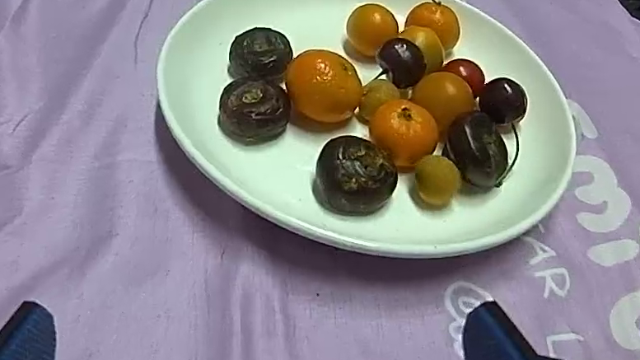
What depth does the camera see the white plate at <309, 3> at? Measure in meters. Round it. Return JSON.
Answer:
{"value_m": 0.37}
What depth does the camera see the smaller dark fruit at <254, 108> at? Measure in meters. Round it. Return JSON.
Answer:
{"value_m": 0.27}
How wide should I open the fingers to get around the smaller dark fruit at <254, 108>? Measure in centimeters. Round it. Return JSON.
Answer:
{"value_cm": 4}
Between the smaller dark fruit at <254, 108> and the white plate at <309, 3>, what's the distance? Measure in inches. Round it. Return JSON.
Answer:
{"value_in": 5}
